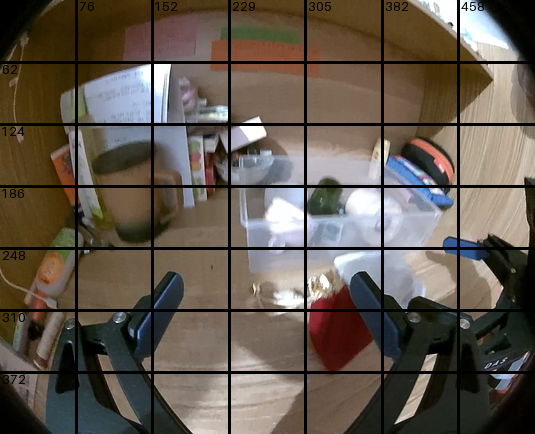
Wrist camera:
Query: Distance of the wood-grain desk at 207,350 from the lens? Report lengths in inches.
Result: The depth is 5.6 in.
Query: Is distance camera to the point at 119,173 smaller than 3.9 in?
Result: No.
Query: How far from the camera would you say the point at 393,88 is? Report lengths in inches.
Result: 13.9 in, roughly.
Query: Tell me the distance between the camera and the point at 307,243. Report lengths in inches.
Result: 7.8 in.
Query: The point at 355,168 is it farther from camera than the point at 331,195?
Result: Yes.
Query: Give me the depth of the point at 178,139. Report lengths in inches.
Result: Close to 9.7 in.
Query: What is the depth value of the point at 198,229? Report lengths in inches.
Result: Looks like 10.7 in.
